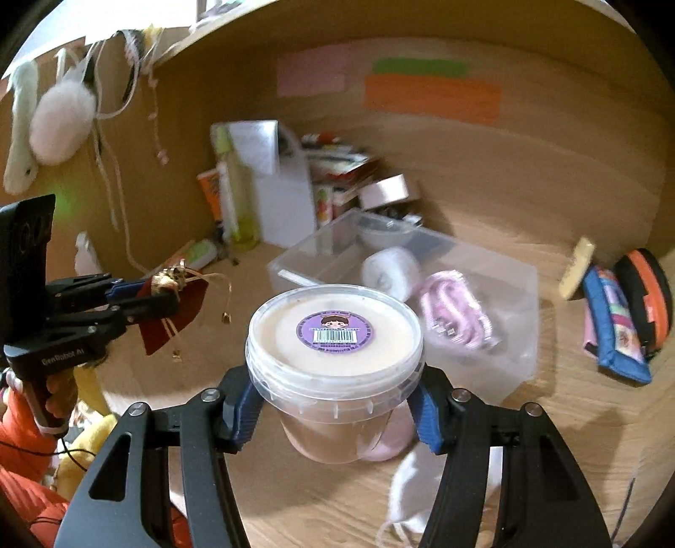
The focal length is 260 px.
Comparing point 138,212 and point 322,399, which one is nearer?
point 322,399

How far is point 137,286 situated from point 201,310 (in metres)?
0.163

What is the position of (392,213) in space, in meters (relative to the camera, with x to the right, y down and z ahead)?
(0.082, -0.093, 0.352)

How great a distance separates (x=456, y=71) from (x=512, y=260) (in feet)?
0.852

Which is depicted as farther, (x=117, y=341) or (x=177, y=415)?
(x=117, y=341)

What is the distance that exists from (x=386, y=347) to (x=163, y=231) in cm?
42.7

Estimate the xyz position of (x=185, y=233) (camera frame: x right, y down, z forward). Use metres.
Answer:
(-0.264, -0.083, 0.407)

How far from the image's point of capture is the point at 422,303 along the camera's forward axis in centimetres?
26.3

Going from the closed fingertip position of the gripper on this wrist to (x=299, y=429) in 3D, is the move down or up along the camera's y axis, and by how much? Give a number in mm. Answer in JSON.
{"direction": "down", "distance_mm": 18}

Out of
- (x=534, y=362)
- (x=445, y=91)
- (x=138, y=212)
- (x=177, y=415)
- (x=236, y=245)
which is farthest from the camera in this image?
(x=236, y=245)

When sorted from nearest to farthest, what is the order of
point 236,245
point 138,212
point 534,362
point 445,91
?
point 534,362
point 445,91
point 138,212
point 236,245

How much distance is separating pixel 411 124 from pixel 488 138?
0.372ft

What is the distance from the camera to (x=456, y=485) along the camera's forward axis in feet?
0.134

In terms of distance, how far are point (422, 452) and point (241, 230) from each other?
15.37 inches

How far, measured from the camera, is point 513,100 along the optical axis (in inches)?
8.51

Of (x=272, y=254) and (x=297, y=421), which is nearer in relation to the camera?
(x=297, y=421)

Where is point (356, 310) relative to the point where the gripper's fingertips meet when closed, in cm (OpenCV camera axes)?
(0.8, -2.4, -2.5)

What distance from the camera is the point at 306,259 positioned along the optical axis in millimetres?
285

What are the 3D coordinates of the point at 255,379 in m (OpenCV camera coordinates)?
(-0.027, 0.034, 0.082)

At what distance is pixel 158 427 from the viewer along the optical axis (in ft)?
0.198

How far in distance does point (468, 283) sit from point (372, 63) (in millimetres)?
341

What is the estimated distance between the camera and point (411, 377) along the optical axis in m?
0.080

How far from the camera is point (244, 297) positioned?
1.087 ft

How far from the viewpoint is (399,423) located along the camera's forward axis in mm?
165

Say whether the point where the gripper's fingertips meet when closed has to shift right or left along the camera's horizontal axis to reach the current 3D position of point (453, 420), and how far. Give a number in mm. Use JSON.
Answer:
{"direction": "right", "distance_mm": 37}

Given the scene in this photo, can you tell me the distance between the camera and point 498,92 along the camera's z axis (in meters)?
0.221

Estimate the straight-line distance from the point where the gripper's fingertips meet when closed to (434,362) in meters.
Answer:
0.103
